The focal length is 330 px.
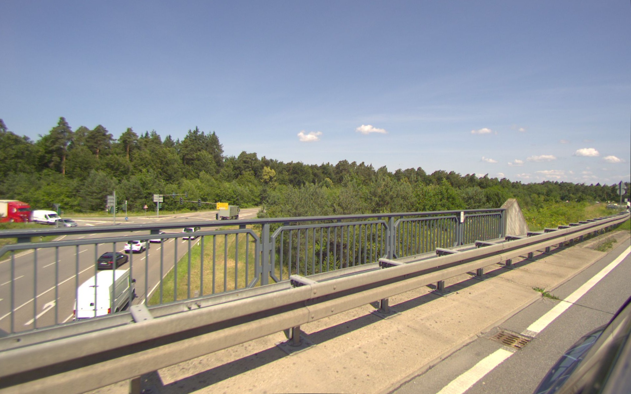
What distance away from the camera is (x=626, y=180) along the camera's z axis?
30723mm

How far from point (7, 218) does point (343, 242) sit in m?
76.2

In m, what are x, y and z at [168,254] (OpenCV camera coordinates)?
(-17.89, 7.44, 40.76)

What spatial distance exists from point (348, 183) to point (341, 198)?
7890mm

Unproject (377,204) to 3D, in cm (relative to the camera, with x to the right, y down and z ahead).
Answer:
(758, 117, 3723)

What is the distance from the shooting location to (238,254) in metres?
44.9

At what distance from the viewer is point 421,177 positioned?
181 feet

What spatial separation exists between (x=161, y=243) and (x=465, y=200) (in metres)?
49.9

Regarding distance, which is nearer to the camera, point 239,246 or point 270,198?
point 239,246

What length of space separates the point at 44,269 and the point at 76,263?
9.51ft

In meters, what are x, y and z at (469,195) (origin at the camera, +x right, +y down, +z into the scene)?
(29.83, 0.49, 61.51)

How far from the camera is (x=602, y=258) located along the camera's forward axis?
7.79 m

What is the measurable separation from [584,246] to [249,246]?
149ft

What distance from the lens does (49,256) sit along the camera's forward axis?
119ft

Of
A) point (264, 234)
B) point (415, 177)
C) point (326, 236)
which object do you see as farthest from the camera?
point (415, 177)

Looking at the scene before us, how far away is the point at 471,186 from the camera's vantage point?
65992 mm

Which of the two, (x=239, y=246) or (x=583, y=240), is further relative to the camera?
(x=239, y=246)

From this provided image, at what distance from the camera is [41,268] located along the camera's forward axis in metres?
31.6

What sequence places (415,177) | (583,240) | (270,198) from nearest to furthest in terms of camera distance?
(583,240) → (415,177) → (270,198)

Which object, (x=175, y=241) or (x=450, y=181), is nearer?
(x=175, y=241)

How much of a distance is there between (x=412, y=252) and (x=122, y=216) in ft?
277

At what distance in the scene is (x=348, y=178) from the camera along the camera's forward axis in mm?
43358

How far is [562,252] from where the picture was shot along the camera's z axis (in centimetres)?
815
